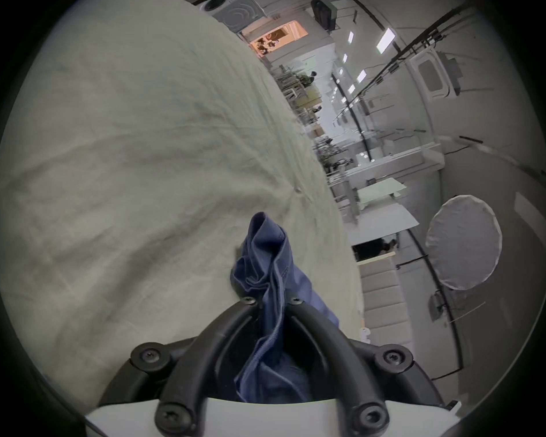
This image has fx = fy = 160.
Operator: Quick one: depth of the point at (217,326)? In cm, please. Leave out the unit.
Robot: 6.1
Operator: i need the depth for the point at (219,107)
In cm, please. Leave out the unit.
Robot: 16.3
Operator: Check the photo: how much farther is the point at (357,218) than the point at (153,199)? In cm, please. Leave out the unit.
Robot: 346.5
Operator: Need the closer of the point at (236,81) and the point at (167,151) to the camera.
Robot: point at (167,151)
Operator: What's the distance from my viewpoint to the point at (137,159)? In cm, please. Leave out the unit.
Robot: 7.0
Operator: Q: distance between the point at (236,81) and the point at (219,107)? In cm, please. Leave out the unit.
Robot: 14.0
Operator: Can you measure the point at (153,199) to the point at (357,218)? In cm, please. Leave out the unit.
Robot: 403.3
Operator: distance the point at (217,326) and the point at (137,159)
In cm, please. Leave out the unit.
Robot: 9.9
